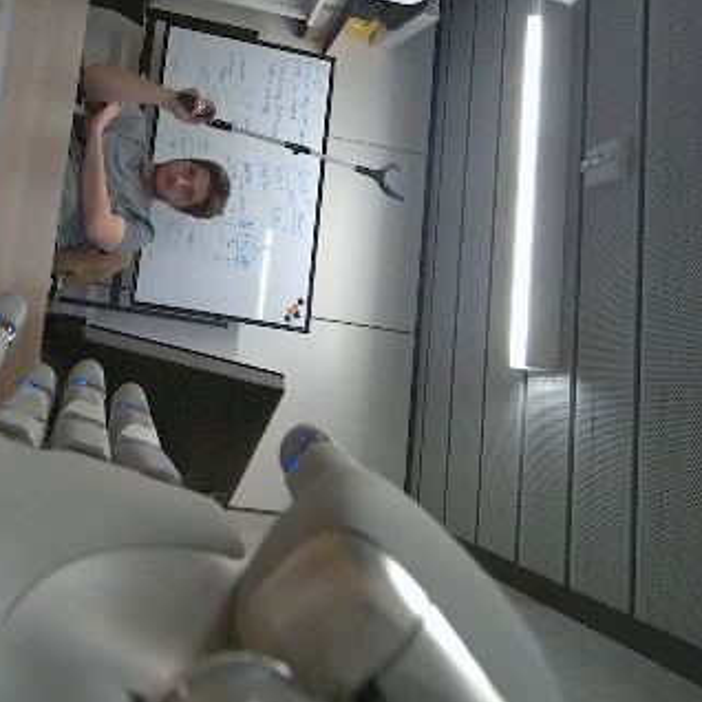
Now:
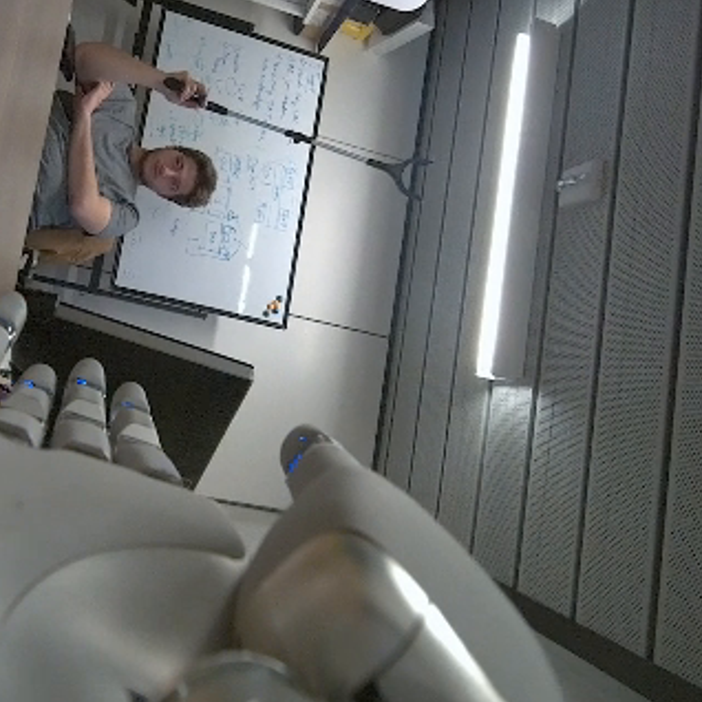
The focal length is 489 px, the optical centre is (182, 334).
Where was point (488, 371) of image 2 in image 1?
[522, 362]
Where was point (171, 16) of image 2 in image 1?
[175, 31]
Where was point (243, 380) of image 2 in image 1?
[274, 390]
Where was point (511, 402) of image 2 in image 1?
[548, 393]
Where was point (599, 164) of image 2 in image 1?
[624, 142]
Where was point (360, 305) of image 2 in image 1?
[383, 303]
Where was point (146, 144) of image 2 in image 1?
[157, 158]
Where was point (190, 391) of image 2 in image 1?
[220, 405]
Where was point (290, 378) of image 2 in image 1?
[317, 383]
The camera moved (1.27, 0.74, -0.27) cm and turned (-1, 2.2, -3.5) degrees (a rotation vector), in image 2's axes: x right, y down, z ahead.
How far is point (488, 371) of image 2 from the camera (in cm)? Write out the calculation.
Same point in image 1: (522, 362)
Lens distortion: small
Corrected for the turn = (522, 362) rotated by (1, -2.2, 3.5) degrees = (492, 372)
Disparity in x = 492 - 488 = 4 px, too small to triangulate
Estimated depth: about 174.6 cm
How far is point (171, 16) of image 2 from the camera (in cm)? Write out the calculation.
Same point in image 1: (175, 31)
Lens distortion: small, but non-square pixels can throw off triangulation
Estimated depth: about 214.0 cm
